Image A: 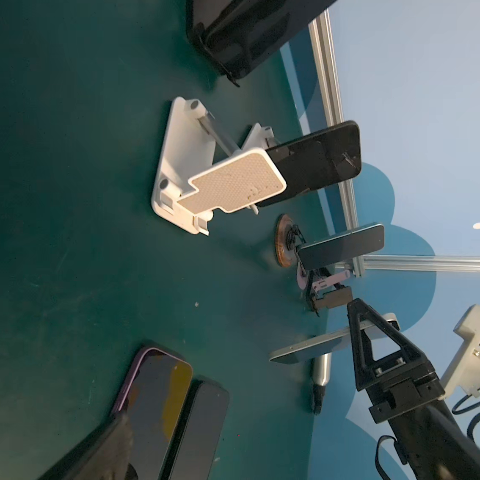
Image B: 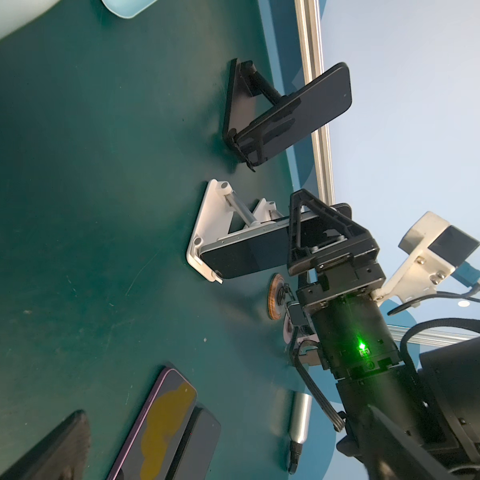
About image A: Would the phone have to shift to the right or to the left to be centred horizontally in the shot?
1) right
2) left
2) left
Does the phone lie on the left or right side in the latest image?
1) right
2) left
2) left
